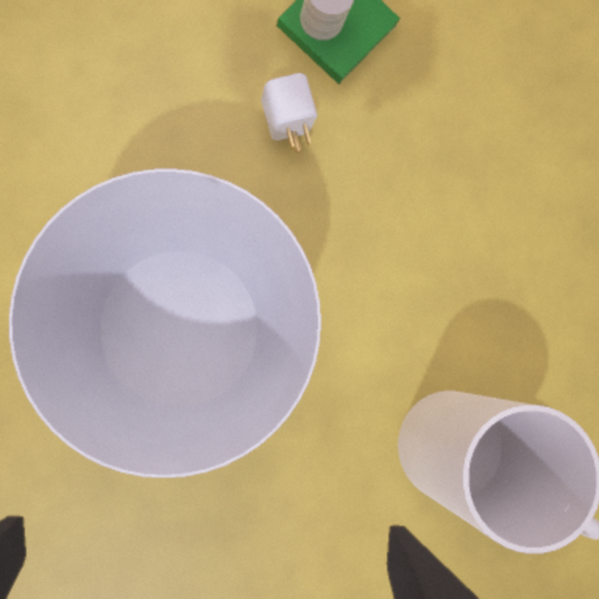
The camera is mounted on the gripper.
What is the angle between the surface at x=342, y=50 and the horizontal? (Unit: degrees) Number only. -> 0
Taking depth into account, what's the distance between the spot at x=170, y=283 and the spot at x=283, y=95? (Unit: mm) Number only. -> 157
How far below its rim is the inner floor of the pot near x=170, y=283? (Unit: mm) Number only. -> 130
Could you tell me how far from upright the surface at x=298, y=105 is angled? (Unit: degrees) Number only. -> 89
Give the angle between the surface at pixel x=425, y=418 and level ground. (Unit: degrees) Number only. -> 90
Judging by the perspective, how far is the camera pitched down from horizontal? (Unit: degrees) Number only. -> 80
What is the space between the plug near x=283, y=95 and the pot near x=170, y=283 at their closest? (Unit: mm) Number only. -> 86
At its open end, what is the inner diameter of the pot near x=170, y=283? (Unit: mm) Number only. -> 155
